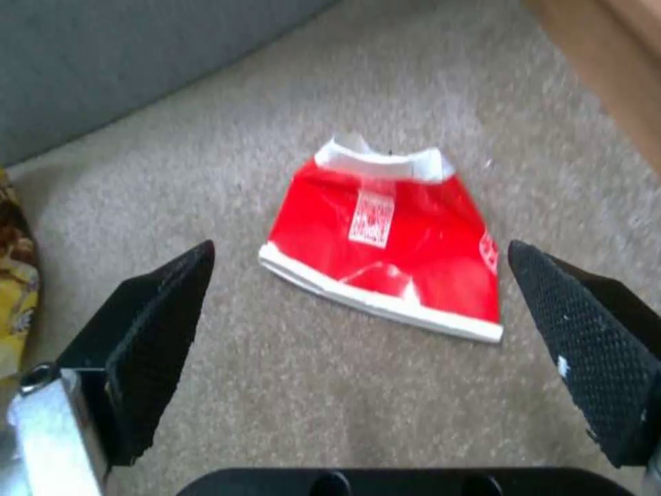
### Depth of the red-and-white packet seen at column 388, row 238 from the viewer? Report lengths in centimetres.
23.1 centimetres

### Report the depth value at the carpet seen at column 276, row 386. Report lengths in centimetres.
22.9 centimetres

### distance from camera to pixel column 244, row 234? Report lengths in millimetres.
280 millimetres

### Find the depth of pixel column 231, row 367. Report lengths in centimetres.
23.9 centimetres

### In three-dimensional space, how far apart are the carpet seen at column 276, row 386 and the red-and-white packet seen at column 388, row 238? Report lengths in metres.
0.108 metres

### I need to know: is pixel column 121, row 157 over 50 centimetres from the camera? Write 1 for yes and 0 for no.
0

